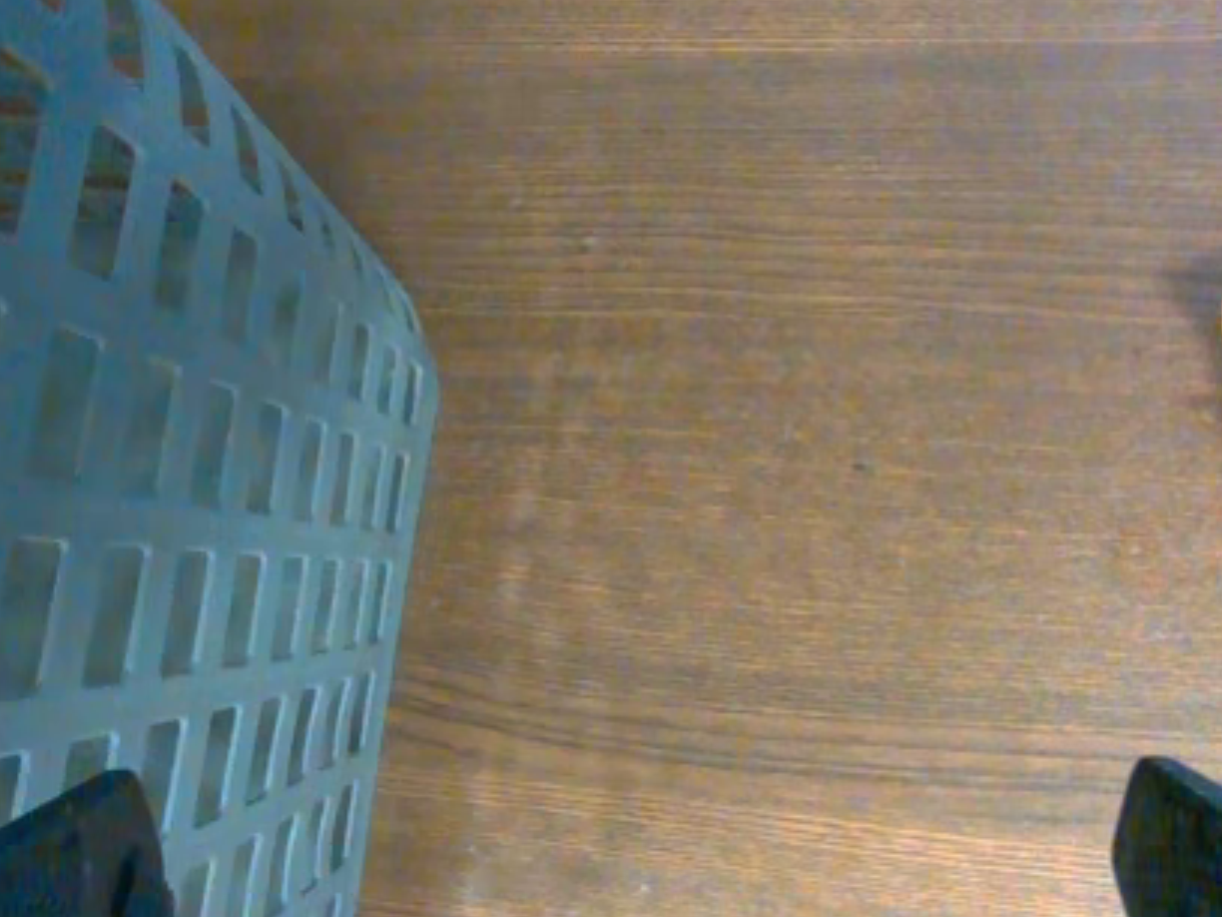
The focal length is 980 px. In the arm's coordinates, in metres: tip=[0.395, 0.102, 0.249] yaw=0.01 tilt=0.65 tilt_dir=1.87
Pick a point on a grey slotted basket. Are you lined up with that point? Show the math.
Grey slotted basket: pixel (97, 433)
Where the gripper would land, going straight down: (797, 686)
Gap right in the image ≈ -0.112 m
Gap up in the image ≈ 0.053 m
Image right, in the arm's axes = (cos(yaw), sin(yaw)) = (cos(0.01), sin(0.01)) = (1.000, 0.010)
Image up, in the arm's axes = (-sin(yaw), cos(yaw)) = (-0.010, 1.000)
Move = gap right · image right + gap up · image up = -0.112 · (1.000, 0.010) + 0.053 · (-0.010, 1.000) = (-0.113, 0.052) m
Target = tip + move = (0.395, 0.102) + (-0.113, 0.052) = (0.282, 0.154) m
Length of the move = √((-0.113)² + 0.052²) = 0.124 m
Lined up (within 0.02 m)? 0.124 ≥ 0.02, so no
